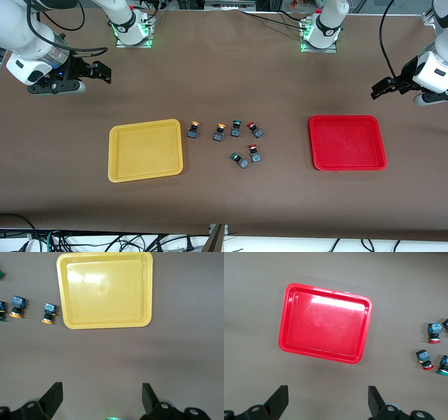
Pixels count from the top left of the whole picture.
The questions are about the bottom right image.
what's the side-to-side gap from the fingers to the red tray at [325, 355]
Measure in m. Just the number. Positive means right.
-0.035
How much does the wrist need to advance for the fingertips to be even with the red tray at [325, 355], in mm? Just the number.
367
